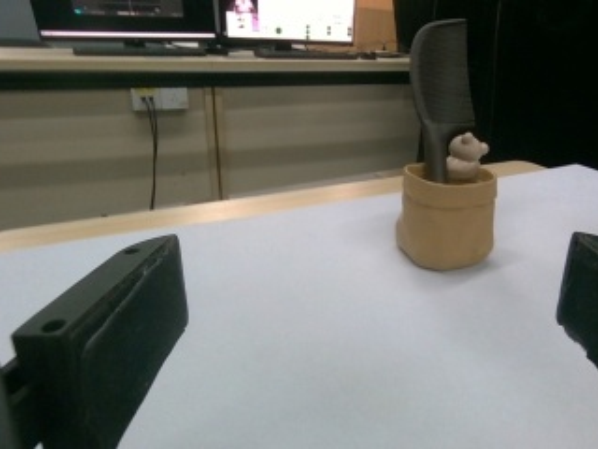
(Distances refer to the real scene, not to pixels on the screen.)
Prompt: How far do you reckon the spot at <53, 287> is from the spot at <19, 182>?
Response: ~119.9 centimeters

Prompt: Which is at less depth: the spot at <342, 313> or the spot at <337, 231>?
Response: It's the spot at <342, 313>.

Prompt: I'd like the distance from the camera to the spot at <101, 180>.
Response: About 138.2 centimeters from the camera.

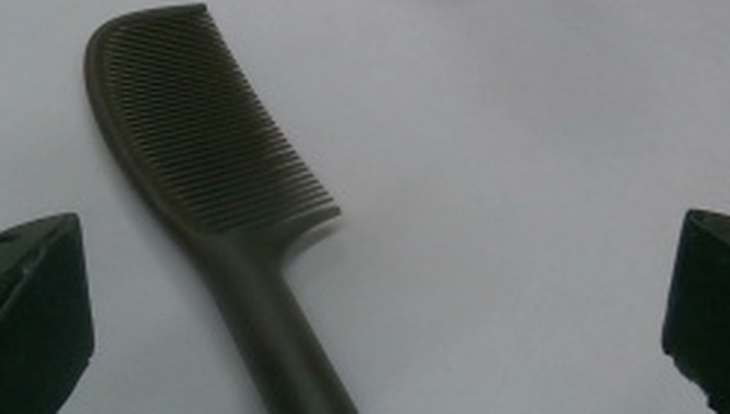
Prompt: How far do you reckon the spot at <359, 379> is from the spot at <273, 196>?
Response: ~5.9 centimeters

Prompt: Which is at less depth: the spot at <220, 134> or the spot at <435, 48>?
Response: It's the spot at <220, 134>.

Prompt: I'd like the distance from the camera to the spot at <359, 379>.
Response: About 17.4 centimeters from the camera.

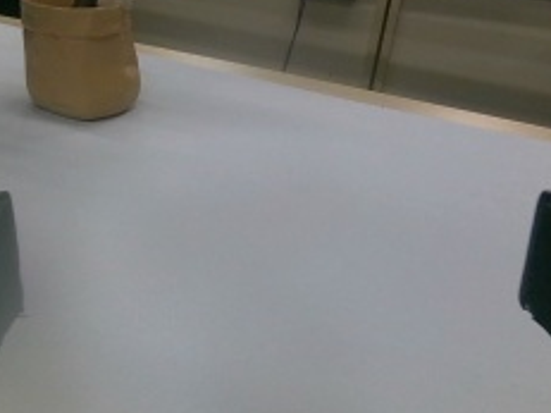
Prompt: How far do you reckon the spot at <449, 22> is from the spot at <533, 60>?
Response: ~23.4 centimeters

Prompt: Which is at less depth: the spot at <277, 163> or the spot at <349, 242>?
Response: It's the spot at <349, 242>.

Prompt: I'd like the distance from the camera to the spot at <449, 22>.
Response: About 142.2 centimeters from the camera.

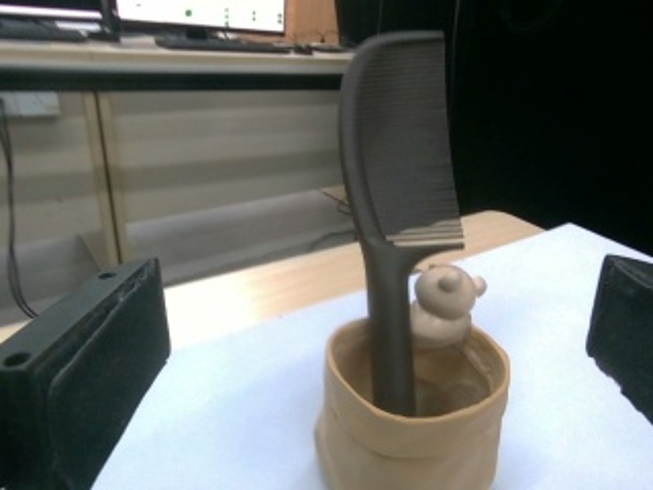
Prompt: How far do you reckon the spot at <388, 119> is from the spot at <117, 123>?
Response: ~122.8 centimeters

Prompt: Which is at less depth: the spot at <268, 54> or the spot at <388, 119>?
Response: It's the spot at <388, 119>.

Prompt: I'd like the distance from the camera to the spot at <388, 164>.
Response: About 19.8 centimeters from the camera.

